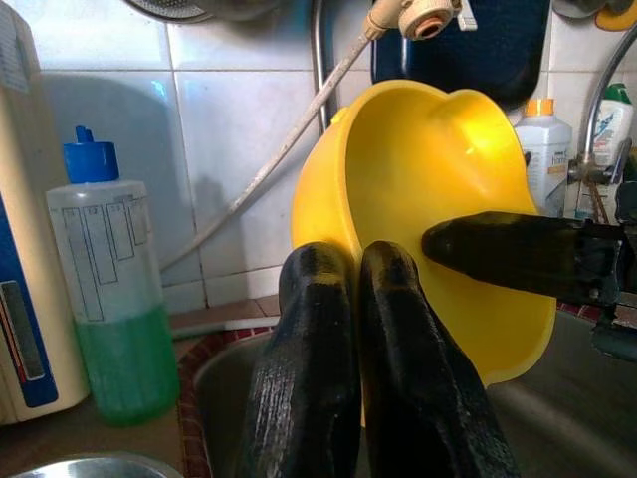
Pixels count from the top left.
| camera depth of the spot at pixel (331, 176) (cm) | 11.4 |
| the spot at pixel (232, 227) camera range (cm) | 47.6 |
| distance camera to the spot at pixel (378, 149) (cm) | 18.1 |
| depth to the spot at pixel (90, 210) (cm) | 24.8 |
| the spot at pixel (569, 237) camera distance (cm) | 14.5 |
